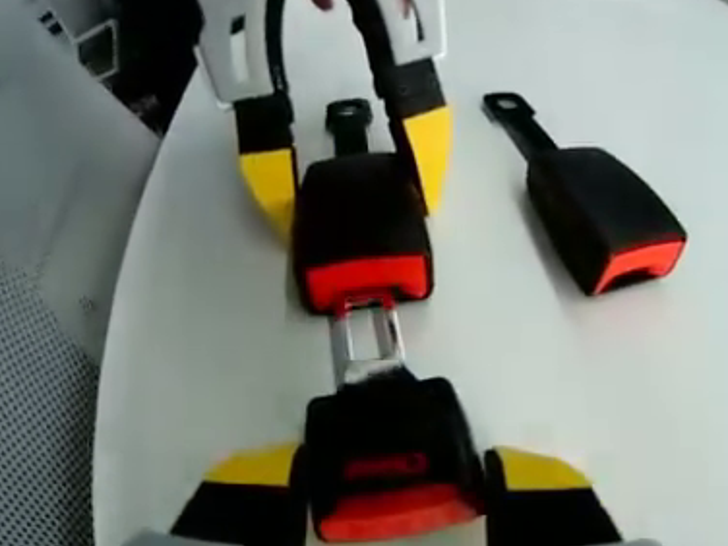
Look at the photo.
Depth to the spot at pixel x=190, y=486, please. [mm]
127

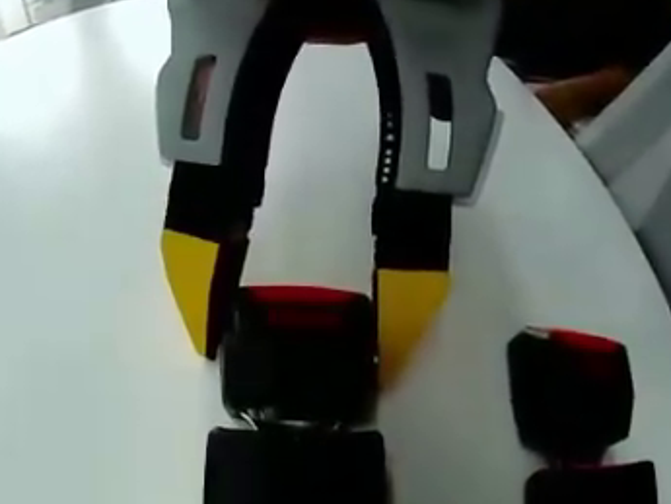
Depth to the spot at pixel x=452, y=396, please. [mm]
146

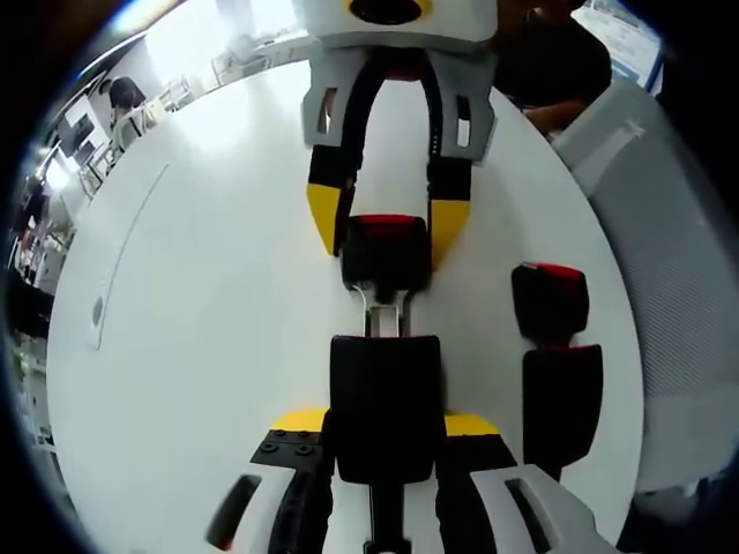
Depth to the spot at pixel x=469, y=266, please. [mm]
155

